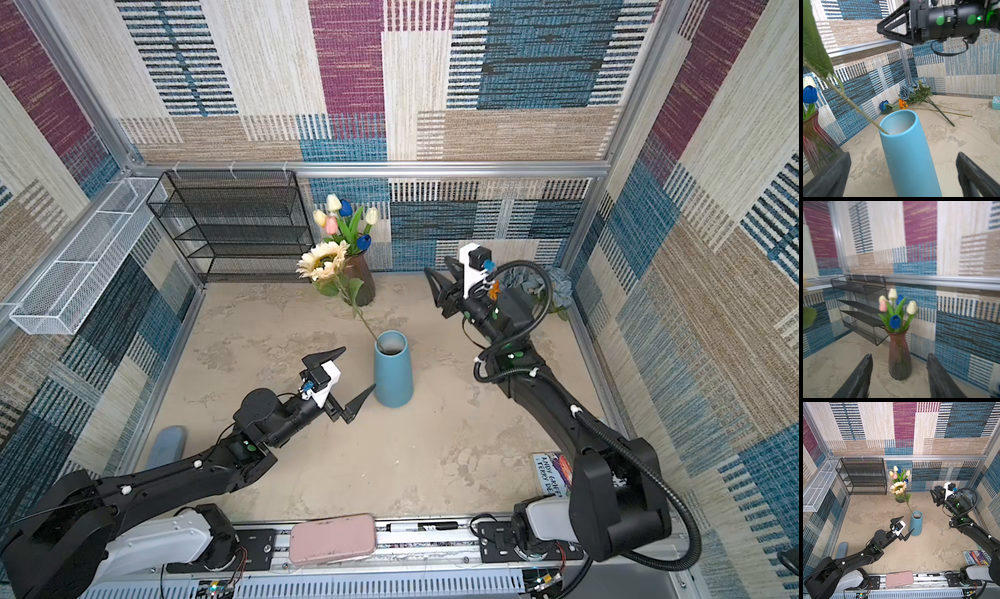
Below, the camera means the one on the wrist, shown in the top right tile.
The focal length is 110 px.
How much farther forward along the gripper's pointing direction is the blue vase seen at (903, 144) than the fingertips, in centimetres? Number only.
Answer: 5.1
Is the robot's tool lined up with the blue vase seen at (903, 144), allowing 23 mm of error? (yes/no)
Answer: no
